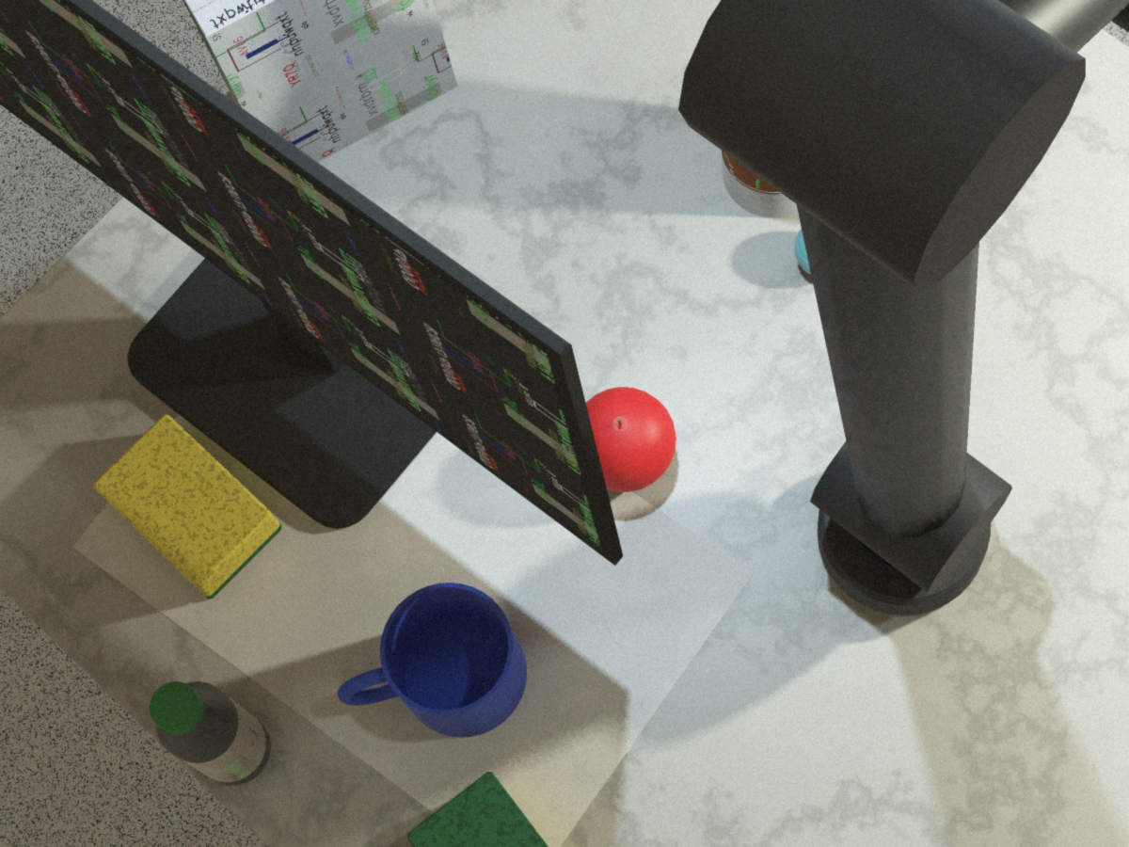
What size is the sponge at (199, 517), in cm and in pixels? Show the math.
Real span ~ 11.5 cm
Opposite edges: (129, 448), (246, 563)
Span in the image = sqrt((246 - 129)**2 + (563 - 448)**2) = 164 px
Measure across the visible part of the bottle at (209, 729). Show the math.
Real span ~ 4.7 cm
Opposite edges: (186, 761), (232, 699)
Span in the image = sqrt((232 - 186)**2 + (761 - 699)**2) = 77 px
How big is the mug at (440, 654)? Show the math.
Real span ~ 10.0 cm
Opposite edges: (381, 636), (525, 681)
Span in the image = sqrt((525 - 381)**2 + (681 - 636)**2) = 151 px
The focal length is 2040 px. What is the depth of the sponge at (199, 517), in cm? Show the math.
Distance = focal length * real span / span in the image = 2040 * 11.5 / 164 = 143.0 cm
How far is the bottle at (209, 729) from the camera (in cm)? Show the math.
Distance = focal length * real span / span in the image = 2040 * 4.7 / 77 = 124.5 cm
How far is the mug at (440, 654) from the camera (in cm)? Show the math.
Distance = focal length * real span / span in the image = 2040 * 10.0 / 151 = 135.1 cm
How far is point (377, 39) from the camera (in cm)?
141.3
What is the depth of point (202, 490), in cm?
140.1
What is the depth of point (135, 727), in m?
2.069
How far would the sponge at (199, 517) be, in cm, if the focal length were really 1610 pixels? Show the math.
Distance = focal length * real span / span in the image = 1610 * 11.5 / 164 = 112.9 cm
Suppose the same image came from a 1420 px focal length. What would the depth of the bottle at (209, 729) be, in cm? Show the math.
Distance = focal length * real span / span in the image = 1420 * 4.7 / 77 = 86.7 cm
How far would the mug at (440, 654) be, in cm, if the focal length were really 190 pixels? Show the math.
Distance = focal length * real span / span in the image = 190 * 10.0 / 151 = 12.6 cm
